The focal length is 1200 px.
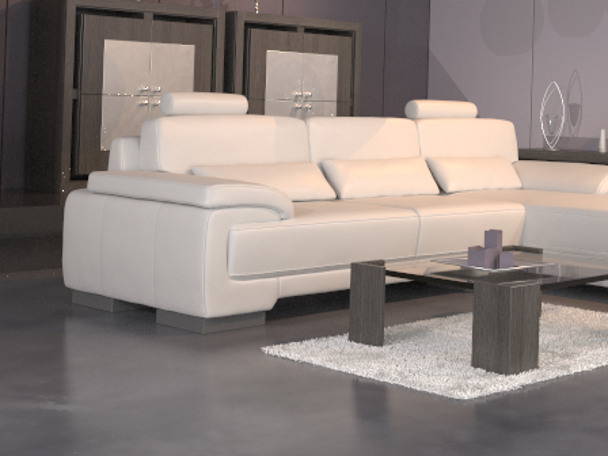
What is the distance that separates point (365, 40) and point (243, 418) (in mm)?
5721

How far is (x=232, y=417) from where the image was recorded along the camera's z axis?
3266 mm

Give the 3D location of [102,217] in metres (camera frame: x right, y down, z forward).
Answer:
(-0.77, -0.05, 4.77)

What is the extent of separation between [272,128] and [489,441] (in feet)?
8.40

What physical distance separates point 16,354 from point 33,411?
28.9 inches

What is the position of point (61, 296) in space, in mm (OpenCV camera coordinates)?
(-987, 271, 5161)

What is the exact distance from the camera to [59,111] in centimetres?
665

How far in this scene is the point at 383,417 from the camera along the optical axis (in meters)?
3.27

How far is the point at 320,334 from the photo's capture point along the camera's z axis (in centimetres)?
440

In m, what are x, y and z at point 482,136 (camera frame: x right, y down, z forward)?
(0.94, -0.48, 6.29)

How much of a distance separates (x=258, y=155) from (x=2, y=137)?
7.12 feet

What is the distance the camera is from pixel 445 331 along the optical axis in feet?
14.4

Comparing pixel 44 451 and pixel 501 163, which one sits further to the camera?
pixel 501 163

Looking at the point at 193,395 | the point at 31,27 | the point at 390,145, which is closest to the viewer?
the point at 193,395

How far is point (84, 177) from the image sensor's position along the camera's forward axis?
7088 millimetres

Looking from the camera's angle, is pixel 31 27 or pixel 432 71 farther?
pixel 432 71

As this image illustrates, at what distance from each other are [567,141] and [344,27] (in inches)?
68.7

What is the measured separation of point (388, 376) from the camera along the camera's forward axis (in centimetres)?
369

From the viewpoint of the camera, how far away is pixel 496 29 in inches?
338

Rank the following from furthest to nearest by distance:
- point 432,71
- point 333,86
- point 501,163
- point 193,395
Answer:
point 432,71, point 333,86, point 501,163, point 193,395

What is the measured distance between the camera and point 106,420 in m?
3.24

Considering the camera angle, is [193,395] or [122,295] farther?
[122,295]

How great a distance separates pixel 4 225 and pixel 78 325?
4.66 ft
